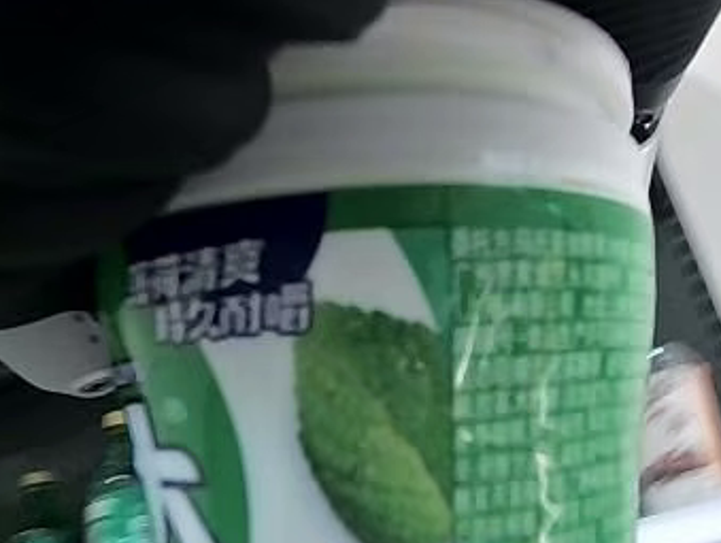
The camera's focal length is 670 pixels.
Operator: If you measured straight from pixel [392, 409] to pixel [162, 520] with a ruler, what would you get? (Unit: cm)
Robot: Approximately 2.9 cm.
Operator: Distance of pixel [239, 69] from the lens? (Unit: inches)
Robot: Approximately 2.7 in.
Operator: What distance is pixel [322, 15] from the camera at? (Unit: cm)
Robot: Approximately 6.6 cm.
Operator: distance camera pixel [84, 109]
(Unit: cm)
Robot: Approximately 6.4 cm.
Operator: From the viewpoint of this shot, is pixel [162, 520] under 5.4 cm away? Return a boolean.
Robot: False
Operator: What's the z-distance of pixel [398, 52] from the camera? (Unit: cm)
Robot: Approximately 6.8 cm.
